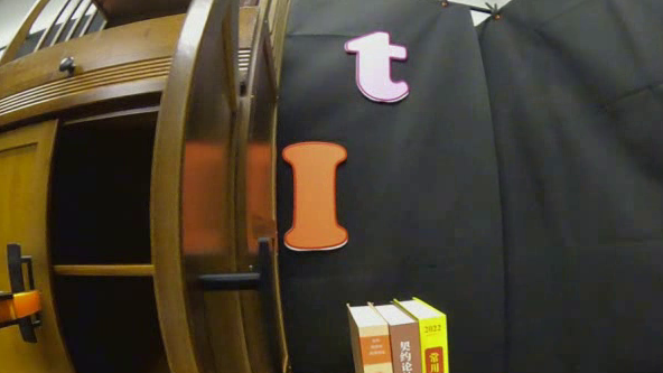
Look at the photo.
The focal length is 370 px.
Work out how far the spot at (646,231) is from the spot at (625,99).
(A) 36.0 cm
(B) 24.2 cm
A
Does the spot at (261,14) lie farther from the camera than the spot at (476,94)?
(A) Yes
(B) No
B
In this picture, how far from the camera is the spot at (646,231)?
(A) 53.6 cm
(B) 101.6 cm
A
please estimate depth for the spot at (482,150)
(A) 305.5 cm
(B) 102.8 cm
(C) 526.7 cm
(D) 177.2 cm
B
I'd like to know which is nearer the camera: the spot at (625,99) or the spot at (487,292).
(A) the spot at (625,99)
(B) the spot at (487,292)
A
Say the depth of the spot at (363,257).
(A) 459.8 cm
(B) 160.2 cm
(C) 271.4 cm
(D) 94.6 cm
D
